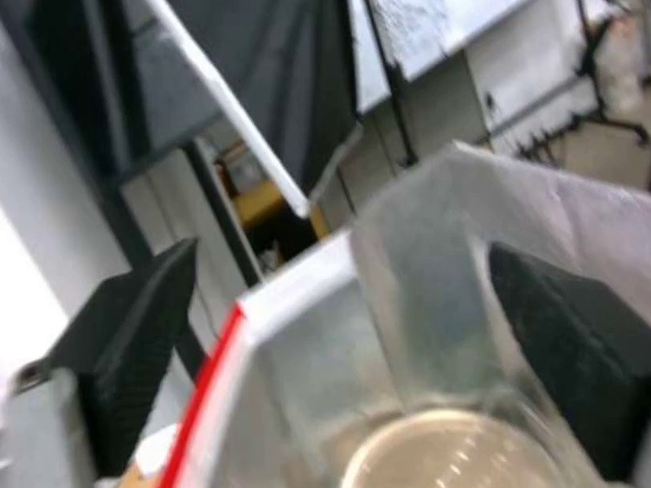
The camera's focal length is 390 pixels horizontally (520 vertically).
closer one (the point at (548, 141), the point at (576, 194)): The point at (576, 194)
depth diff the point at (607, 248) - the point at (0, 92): -493 mm
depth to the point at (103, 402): 74 mm
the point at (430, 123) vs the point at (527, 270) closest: The point at (527, 270)
